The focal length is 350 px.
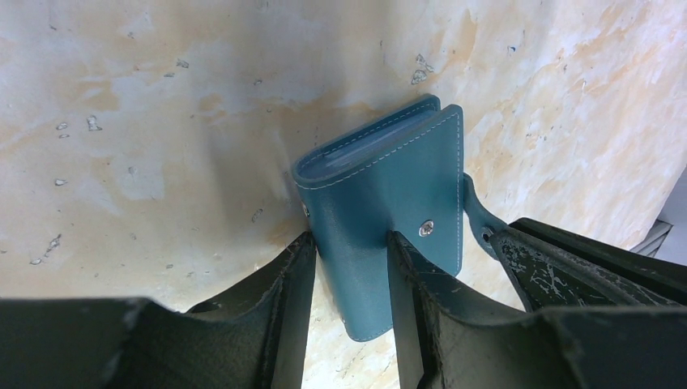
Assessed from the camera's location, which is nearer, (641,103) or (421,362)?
(421,362)

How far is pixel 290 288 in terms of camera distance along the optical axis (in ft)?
0.300

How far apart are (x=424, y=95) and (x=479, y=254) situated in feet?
0.445

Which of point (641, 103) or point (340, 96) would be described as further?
point (641, 103)

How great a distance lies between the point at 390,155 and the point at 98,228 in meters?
0.098

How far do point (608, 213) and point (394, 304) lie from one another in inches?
13.37

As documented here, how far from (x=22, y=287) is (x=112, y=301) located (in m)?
0.100

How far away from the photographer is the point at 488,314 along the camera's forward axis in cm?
6.9

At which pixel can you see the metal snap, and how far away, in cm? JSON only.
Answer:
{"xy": [425, 228], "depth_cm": 16.1}

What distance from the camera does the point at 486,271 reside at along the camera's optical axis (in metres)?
0.259

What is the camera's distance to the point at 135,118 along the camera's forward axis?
98 mm

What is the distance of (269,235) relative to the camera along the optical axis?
0.461 ft

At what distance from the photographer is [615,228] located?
0.387 meters

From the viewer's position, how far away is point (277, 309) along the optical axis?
0.258ft

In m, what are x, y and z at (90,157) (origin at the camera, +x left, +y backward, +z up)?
(0.072, -0.096, 0.010)

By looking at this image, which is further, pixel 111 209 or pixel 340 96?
pixel 340 96

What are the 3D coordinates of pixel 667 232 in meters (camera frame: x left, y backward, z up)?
(-0.486, -0.529, -0.057)

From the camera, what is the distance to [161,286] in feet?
0.411
